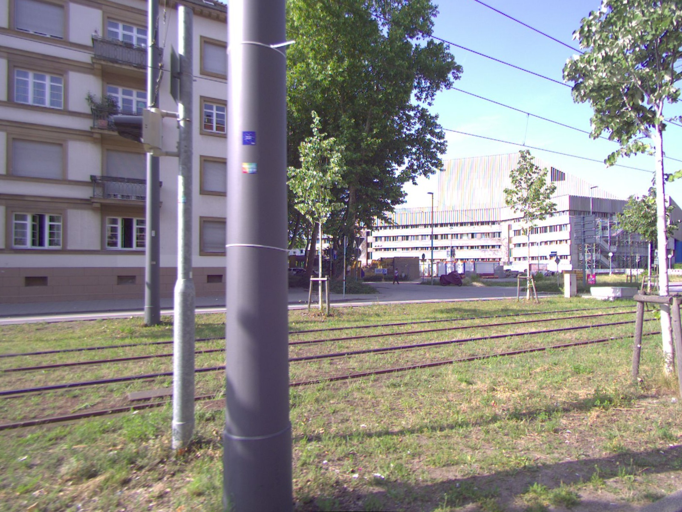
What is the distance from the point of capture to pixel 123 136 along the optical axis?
3338 millimetres

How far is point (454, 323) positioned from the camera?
10.8m

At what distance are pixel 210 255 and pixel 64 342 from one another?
45.6 ft

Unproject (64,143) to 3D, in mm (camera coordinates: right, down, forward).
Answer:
(-12949, -5066, 20316)

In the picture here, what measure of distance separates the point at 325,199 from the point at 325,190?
288 millimetres

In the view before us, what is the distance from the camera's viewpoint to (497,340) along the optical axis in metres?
8.54

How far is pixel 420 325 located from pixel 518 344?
10.2 ft

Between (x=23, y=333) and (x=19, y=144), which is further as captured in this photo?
(x=19, y=144)

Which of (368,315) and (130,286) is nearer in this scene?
(368,315)

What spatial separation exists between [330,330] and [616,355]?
6.04m

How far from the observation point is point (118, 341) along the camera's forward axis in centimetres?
928

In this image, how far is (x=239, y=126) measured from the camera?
224cm

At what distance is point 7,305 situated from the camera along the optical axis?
18.3m

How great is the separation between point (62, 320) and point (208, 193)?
11.3m

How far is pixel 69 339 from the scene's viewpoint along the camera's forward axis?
32.1ft

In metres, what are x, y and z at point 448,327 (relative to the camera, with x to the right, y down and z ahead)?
(2.74, 1.74, 10.52)

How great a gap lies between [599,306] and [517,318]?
5.10m

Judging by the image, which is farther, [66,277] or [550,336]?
[66,277]

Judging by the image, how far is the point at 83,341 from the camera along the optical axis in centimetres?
953

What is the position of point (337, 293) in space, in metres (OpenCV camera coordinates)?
(-0.14, 1.96, 22.70)

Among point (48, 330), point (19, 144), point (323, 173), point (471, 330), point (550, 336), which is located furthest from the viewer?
point (19, 144)

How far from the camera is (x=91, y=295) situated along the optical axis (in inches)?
814

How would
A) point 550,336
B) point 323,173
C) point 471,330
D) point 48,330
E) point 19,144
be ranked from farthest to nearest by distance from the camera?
point 19,144 > point 323,173 > point 48,330 > point 471,330 > point 550,336
